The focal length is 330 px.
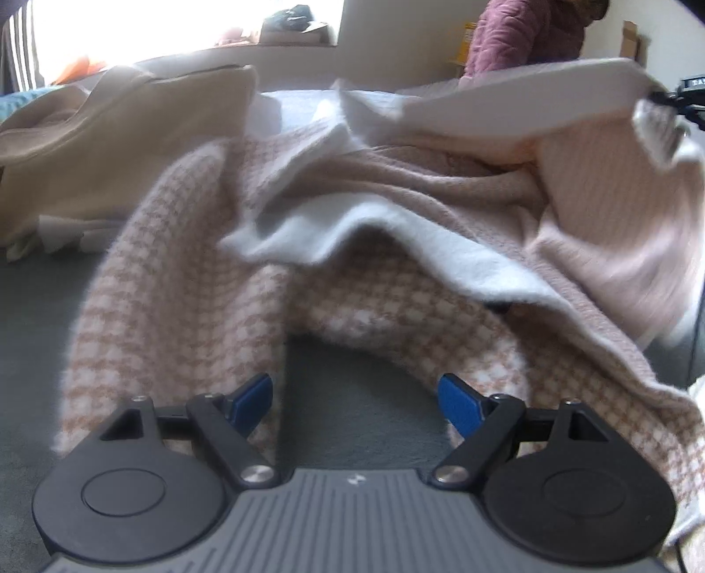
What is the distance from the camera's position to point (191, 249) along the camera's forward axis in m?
0.189

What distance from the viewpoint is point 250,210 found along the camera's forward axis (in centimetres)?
23.2

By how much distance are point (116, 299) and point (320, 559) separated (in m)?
0.144

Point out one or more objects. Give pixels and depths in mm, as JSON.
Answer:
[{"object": "pink checked garment", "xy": [396, 318], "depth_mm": 167}]

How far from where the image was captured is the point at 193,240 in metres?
0.194

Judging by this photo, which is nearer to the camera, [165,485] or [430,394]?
[165,485]

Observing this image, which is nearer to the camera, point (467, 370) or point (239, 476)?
point (239, 476)

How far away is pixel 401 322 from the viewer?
16.6 centimetres

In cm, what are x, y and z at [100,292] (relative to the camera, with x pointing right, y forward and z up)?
(-12.2, 12.3, 0.6)

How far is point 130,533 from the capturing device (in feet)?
0.122

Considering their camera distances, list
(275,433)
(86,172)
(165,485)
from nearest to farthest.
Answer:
1. (165,485)
2. (275,433)
3. (86,172)

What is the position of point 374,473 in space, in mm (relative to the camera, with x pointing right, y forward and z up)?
(4, 63, -35)

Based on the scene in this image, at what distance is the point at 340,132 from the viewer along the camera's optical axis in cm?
24.0

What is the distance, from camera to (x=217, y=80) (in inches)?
11.12

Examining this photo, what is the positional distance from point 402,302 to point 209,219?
151mm

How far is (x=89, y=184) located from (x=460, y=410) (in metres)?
0.334

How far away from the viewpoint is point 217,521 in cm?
4.6

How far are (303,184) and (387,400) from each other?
176 millimetres
